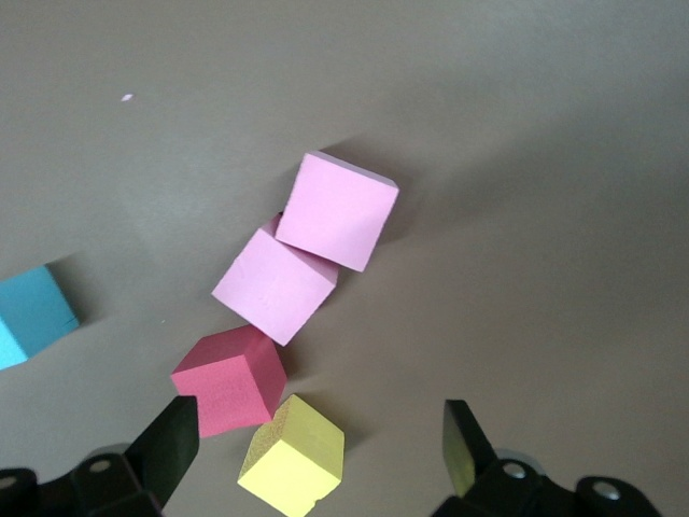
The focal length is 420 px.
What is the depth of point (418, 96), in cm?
30.0
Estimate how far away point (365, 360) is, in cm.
36.3
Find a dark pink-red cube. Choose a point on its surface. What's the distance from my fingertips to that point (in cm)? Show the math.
Where the fingertips would meet: at (321, 420), depth: about 16.4 cm
Dark pink-red cube: at (228, 379), depth: about 30.6 cm
Ahead = object depth - fingertip depth = 30.6 - 16.4 = 14.2 cm
Right of the fingertips: about -7.7 cm
Down from the fingertips: about 2.4 cm
Total distance = sqrt(ahead^2 + right^2 + down^2) = sqrt(14.2^2 + (-7.7)^2 + 2.4^2) = 16.3 cm
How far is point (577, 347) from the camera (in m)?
0.35
